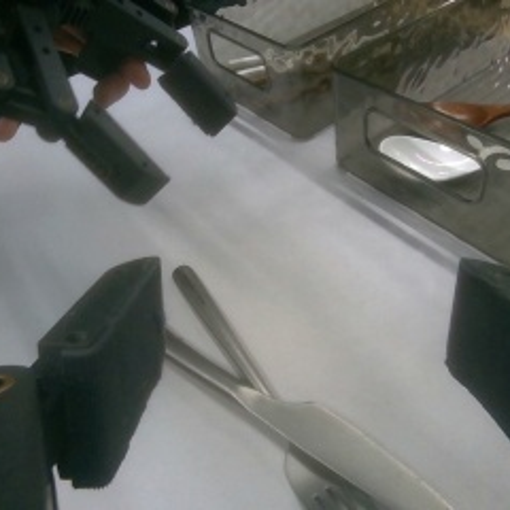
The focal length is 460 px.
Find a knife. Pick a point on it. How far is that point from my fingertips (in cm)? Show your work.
Where the fingertips would meet: at (301, 282), depth ≈ 11.2 cm
Knife: at (313, 430), depth ≈ 20.5 cm
Ahead = object depth − fingertip depth = 20.5 − 11.2 = 9.3 cm
Right of the fingertips ≈ 1.3 cm
Down from the fingertips ≈ 7.1 cm
Distance = √(ahead² + right² + down²) = √(9.3² + 1.3² + 7.1²) = 11.8 cm
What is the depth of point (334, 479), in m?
0.19
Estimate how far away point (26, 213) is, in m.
0.35
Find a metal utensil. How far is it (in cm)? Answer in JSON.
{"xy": [324, 489], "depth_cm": 19.2}
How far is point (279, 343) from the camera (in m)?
0.25
